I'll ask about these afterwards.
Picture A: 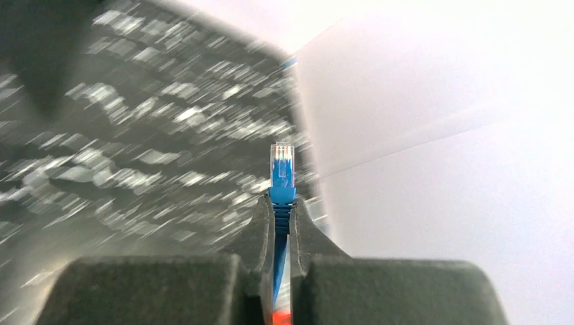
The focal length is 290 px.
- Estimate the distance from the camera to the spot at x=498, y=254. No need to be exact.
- Roughly 519 mm
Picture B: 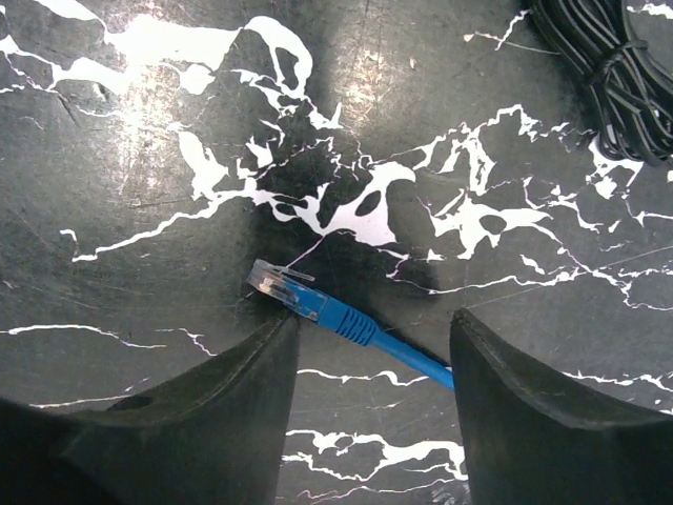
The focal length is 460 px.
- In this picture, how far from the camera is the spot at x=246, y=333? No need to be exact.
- Roughly 155 mm
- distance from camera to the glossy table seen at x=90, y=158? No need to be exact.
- Roughly 132 mm
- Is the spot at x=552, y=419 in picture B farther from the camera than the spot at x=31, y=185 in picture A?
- No
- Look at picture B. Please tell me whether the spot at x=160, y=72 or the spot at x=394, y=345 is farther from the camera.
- The spot at x=394, y=345
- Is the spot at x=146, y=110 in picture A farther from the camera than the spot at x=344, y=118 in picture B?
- Yes
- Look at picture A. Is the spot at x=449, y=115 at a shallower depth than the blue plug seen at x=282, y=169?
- No
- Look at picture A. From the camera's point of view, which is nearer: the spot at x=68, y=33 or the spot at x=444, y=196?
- The spot at x=68, y=33
